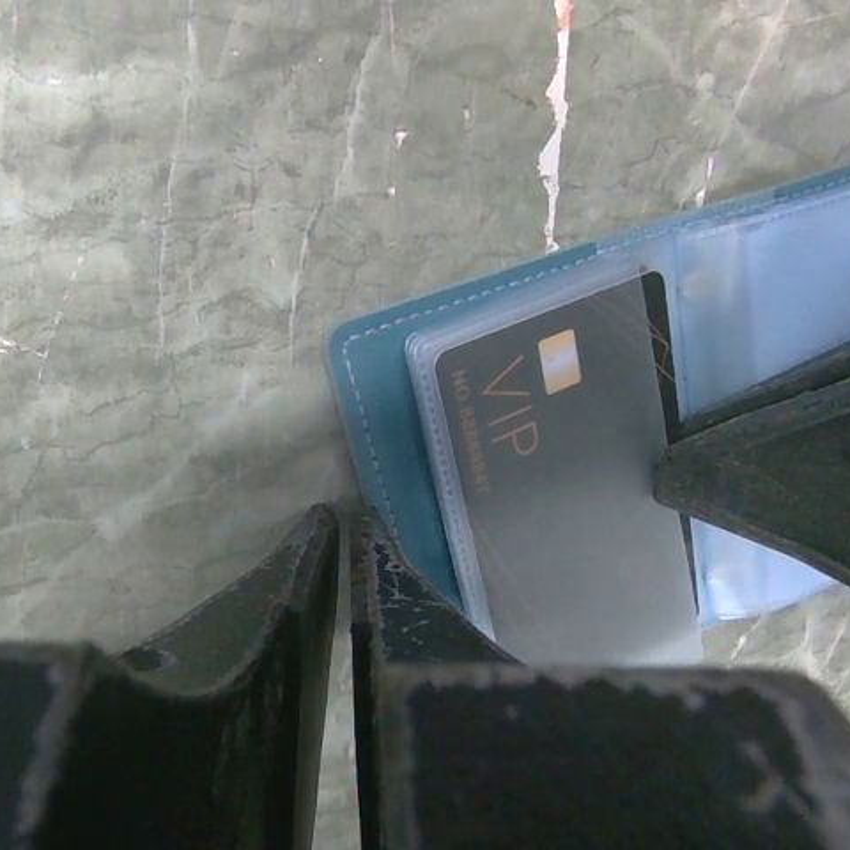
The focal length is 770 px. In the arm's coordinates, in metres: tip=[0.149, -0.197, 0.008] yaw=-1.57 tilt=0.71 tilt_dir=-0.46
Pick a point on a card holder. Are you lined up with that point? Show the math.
Card holder: pixel (795, 264)
Spot straight below the gripper: (336, 513)
Gap right in the image ≈ 0.102 m
Gap up in the image ≈ 0.048 m
Image right, in the arm's axes = (cos(yaw), sin(yaw)) = (cos(-1.57), sin(-1.57)) = (0.001, -1.000)
Image up, in the arm's axes = (-sin(yaw), cos(yaw)) = (1.000, 0.001)
Move = gap right * image right + gap up * image up = 0.102 * (0.001, -1.000) + 0.048 * (1.000, 0.001) = (0.048, -0.102) m
New position = tip + move = (0.149, -0.197) + (0.048, -0.102) = (0.197, -0.299) m
Length of the move = sqrt(0.048^2 + (-0.102)^2) = 0.113 m
Lined up (within 0.02 m)? 0.113 >= 0.02, so no
